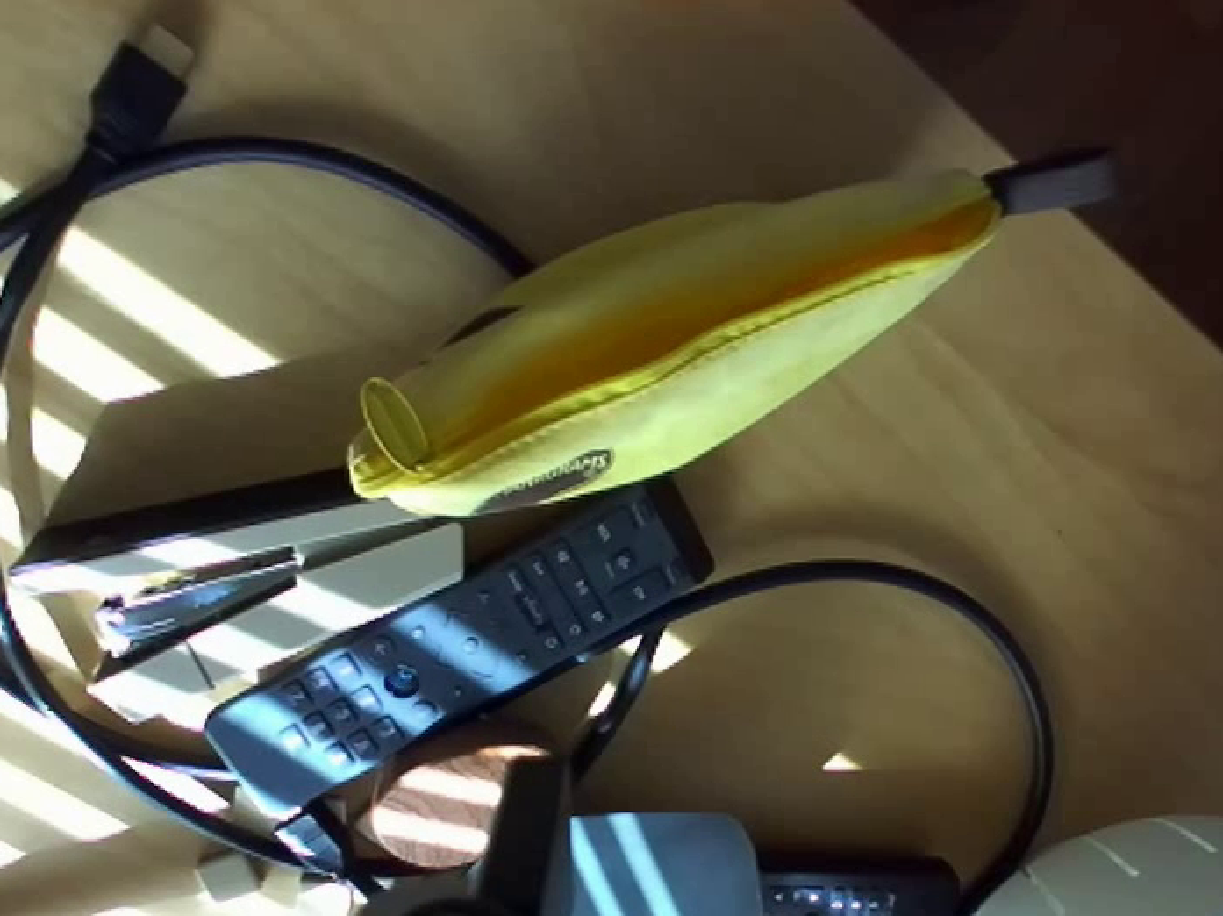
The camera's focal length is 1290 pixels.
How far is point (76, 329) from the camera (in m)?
0.41
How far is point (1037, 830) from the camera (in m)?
0.53
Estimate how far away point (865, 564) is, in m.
0.47
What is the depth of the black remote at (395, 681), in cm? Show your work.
Actual span ≈ 17.9 cm
Edge pixels: (231, 769), (693, 524)
Apparent span = √((693 - 231)² + (769 - 524)²) = 523 px
Depth = focal length · actual span / apparent span = 1290 · 17.9 / 523 = 44.2 cm
